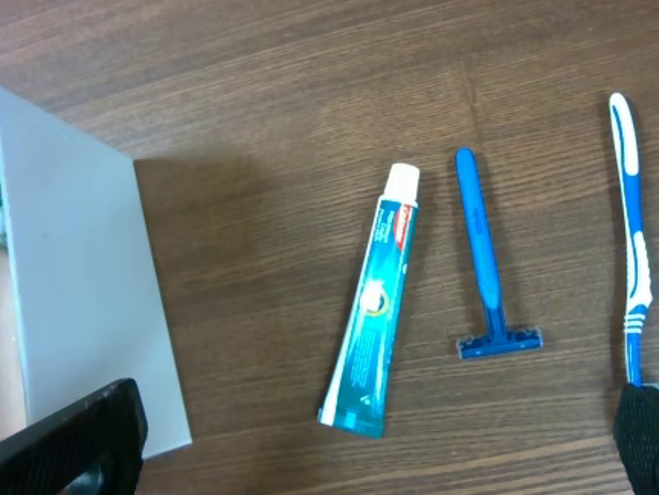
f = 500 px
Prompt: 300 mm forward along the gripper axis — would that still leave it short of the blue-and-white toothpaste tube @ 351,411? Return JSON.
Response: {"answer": false}

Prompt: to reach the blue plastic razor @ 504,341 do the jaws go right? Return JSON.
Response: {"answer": true}

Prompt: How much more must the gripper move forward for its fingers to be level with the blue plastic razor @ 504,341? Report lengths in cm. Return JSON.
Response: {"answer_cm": 12.9}

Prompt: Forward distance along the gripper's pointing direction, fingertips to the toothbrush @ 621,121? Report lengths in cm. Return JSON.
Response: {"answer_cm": 19.5}

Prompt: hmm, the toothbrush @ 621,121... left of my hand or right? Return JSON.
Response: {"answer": "right"}

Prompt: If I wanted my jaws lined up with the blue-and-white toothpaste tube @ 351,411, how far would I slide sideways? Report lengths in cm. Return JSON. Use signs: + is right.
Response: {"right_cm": -2.2}

